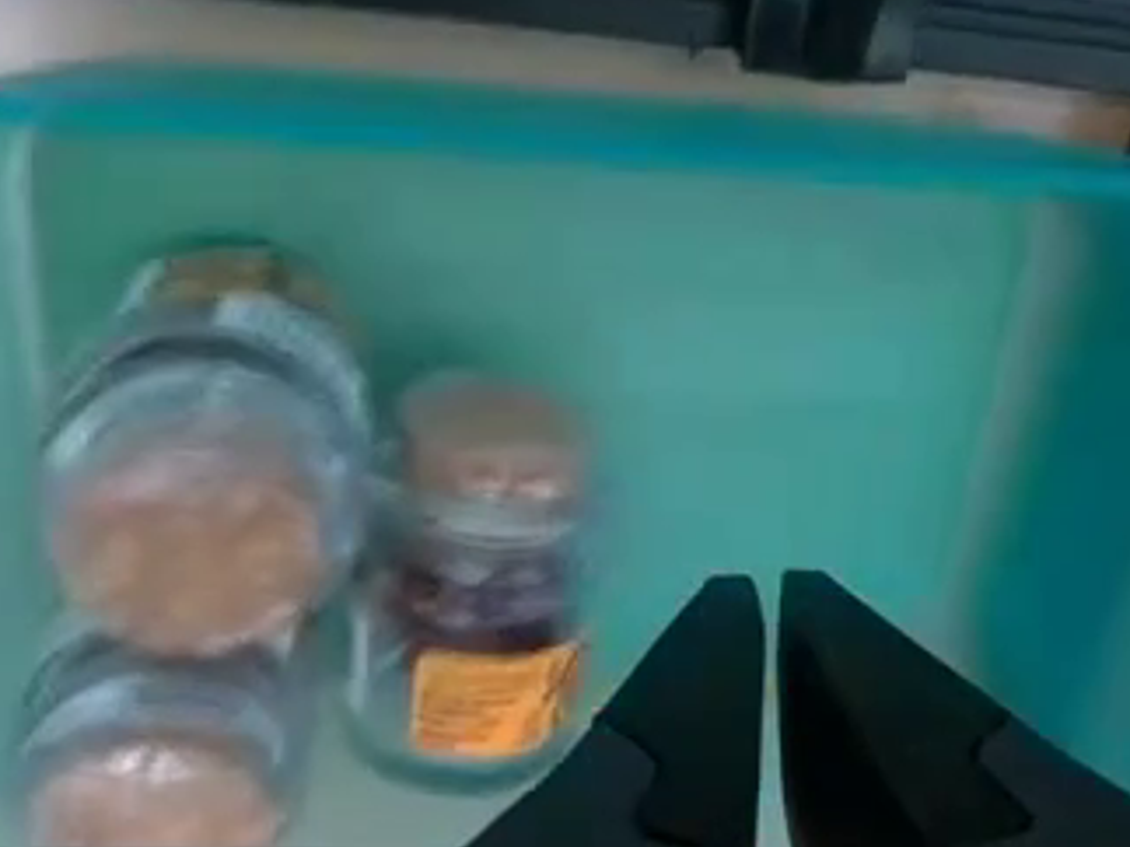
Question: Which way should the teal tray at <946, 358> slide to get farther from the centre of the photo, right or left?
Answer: right

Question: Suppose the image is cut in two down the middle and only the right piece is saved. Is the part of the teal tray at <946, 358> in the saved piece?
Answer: yes

